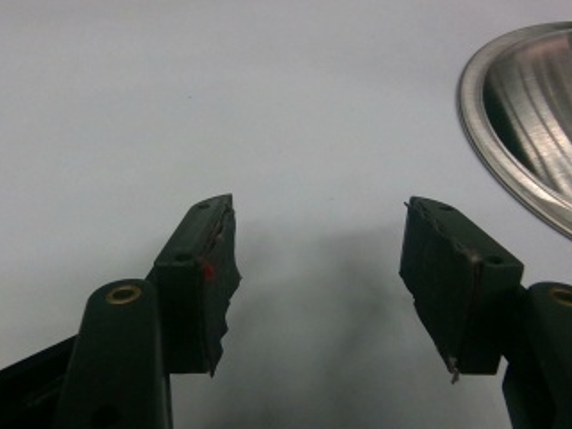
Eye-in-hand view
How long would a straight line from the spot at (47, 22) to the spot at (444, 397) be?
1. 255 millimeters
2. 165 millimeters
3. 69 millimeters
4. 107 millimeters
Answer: 1. 255 millimeters
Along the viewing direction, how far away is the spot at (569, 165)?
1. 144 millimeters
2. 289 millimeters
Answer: 1. 144 millimeters
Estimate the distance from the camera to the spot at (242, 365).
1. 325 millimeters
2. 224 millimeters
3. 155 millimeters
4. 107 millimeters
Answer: 4. 107 millimeters
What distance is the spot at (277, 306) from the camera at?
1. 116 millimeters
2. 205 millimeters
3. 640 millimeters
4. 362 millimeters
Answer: 1. 116 millimeters
